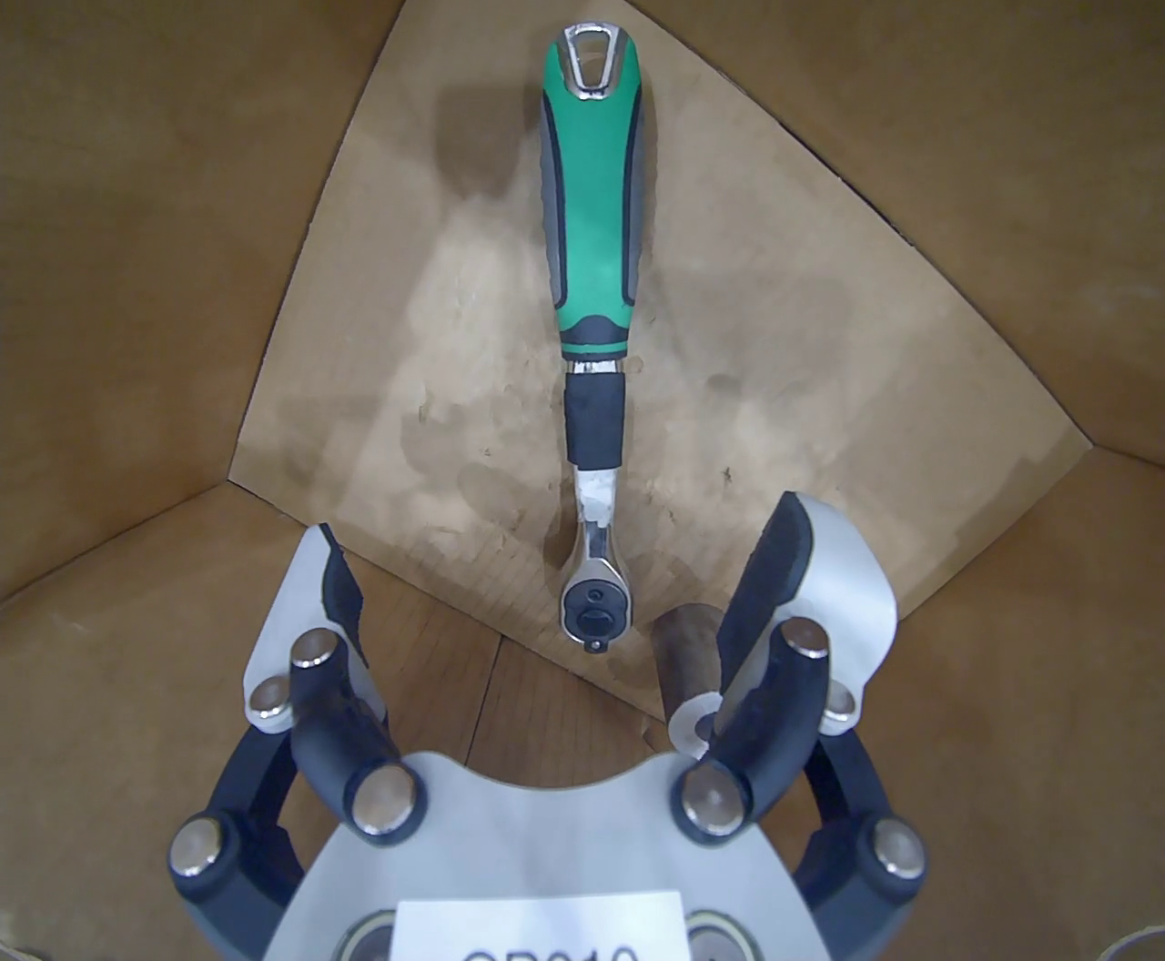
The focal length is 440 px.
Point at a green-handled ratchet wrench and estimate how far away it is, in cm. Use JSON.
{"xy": [592, 88], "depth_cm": 10.7}
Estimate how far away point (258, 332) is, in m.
0.162
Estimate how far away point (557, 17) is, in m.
0.124
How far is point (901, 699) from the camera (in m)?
0.177
